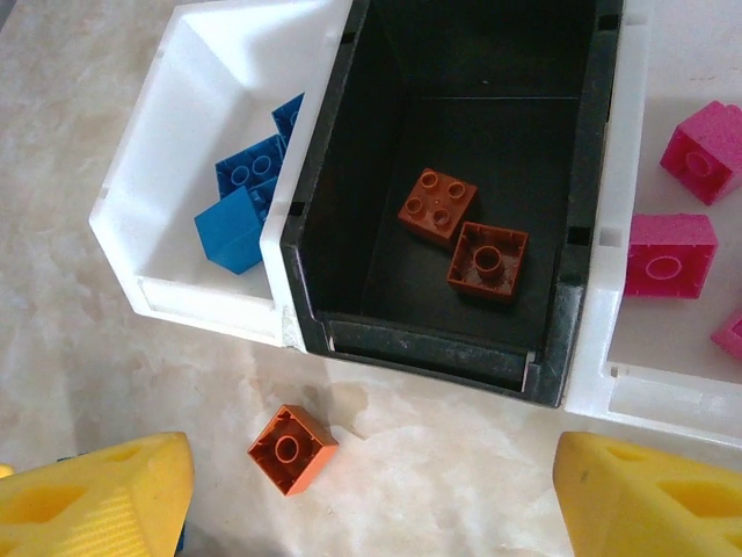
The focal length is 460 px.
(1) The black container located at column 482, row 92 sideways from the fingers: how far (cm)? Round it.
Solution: 7 centimeters to the right.
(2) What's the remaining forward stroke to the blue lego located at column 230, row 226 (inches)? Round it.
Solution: 7 inches.
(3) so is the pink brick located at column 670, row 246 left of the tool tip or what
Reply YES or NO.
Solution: NO.
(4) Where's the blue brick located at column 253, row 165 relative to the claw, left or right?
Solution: Left.
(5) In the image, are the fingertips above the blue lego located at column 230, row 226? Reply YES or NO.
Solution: NO.
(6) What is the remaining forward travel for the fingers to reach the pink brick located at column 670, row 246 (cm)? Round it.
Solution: 10 centimeters.
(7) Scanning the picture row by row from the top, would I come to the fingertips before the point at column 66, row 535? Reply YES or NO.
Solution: YES.
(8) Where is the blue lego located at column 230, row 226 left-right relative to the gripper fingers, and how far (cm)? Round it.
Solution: 8 centimeters to the left.
